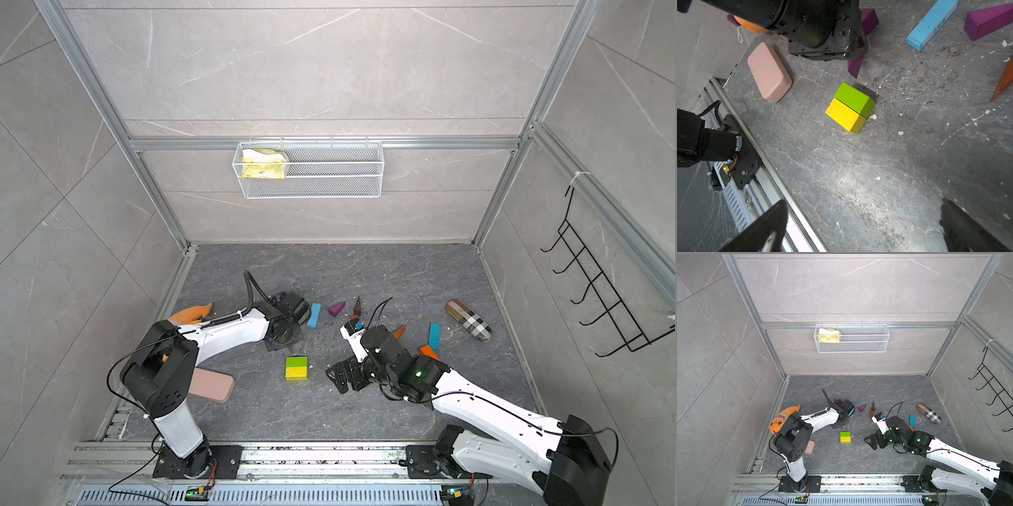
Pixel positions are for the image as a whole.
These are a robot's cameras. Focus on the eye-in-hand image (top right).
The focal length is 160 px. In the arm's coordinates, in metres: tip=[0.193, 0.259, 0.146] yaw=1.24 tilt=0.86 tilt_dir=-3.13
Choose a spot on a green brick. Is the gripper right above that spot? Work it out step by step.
Green brick: at (854, 98)
Going straight down, the gripper lands at: (904, 189)
Gap right in the image ≈ -0.064 m
Gap up in the image ≈ 0.124 m
Image right, in the arm's axes = (cos(yaw), sin(yaw)) = (cos(1.24), sin(1.24)) = (0.325, 0.946)
Image up, in the arm's axes = (-sin(yaw), cos(yaw)) = (-0.946, 0.325)
Move = gap right * image right + gap up * image up = -0.064 * (0.325, 0.946) + 0.124 * (-0.946, 0.325) = (-0.138, -0.020) m
Target = tip + move = (0.193, 0.259) + (-0.138, -0.020) = (0.055, 0.239) m
Length of the move = sqrt((-0.138)^2 + (-0.020)^2) = 0.139 m
Lined up (within 0.02 m)? 0.139 >= 0.02, so no
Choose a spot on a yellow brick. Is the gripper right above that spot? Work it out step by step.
Yellow brick: at (845, 115)
Going straight down, the gripper lands at: (904, 189)
Gap right in the image ≈ -0.079 m
Gap up in the image ≈ 0.099 m
Image right, in the arm's axes = (cos(yaw), sin(yaw)) = (cos(1.24), sin(1.24)) = (0.325, 0.946)
Image up, in the arm's axes = (-sin(yaw), cos(yaw)) = (-0.946, 0.325)
Move = gap right * image right + gap up * image up = -0.079 * (0.325, 0.946) + 0.099 * (-0.946, 0.325) = (-0.119, -0.043) m
Target = tip + move = (0.193, 0.259) + (-0.119, -0.043) = (0.074, 0.216) m
Length of the move = sqrt((-0.119)^2 + (-0.043)^2) = 0.127 m
Lined up (within 0.02 m)? 0.127 >= 0.02, so no
